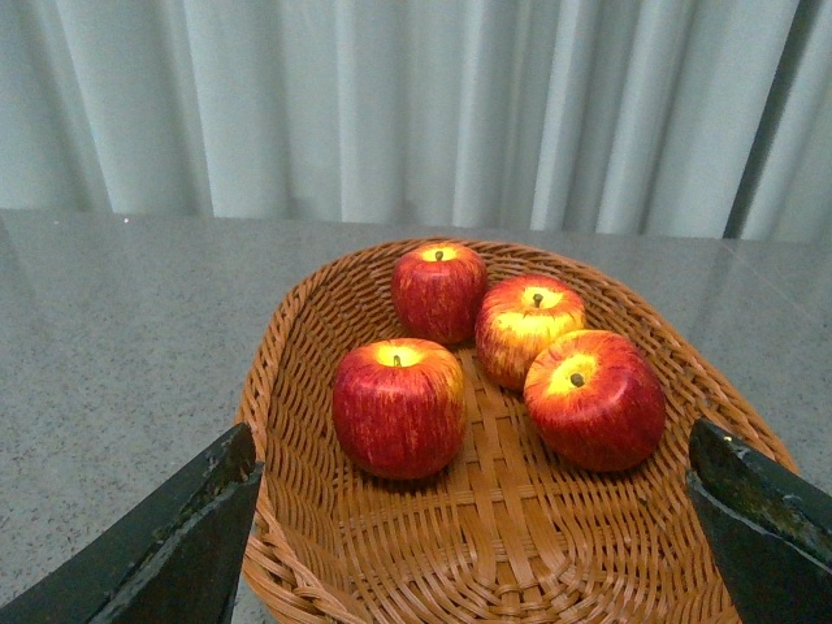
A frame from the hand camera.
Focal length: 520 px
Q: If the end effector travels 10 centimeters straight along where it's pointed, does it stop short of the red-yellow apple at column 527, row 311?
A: Yep.
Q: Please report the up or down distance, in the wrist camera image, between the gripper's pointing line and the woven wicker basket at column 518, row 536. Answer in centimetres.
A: Down: 14.3 centimeters.
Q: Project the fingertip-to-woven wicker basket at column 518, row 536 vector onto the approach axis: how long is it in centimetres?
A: 8.4 centimeters.
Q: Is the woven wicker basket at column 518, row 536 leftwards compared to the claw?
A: Nope.
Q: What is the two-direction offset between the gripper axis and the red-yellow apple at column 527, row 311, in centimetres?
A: Right: 5.8 centimeters and down: 8.2 centimeters.
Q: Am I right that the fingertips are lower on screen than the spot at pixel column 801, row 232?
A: Yep.
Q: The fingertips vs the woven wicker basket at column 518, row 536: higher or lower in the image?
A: Higher.
